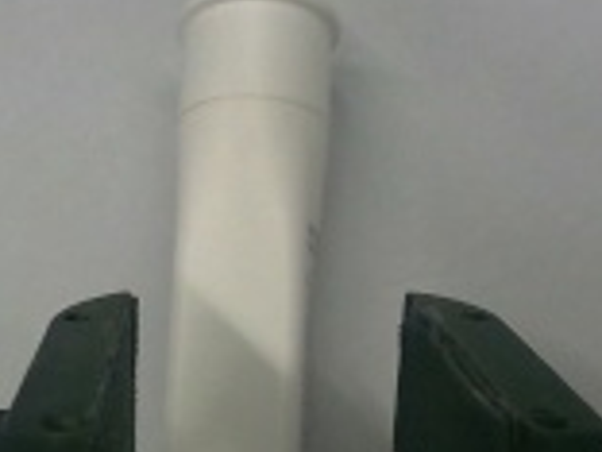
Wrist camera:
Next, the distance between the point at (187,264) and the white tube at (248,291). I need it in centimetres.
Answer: 1.1 cm.
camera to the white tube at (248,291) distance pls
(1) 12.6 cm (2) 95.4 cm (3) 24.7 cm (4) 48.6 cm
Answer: (1) 12.6 cm
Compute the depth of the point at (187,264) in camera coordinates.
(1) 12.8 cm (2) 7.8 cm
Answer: (1) 12.8 cm
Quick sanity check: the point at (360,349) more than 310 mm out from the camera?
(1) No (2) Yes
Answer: (1) No
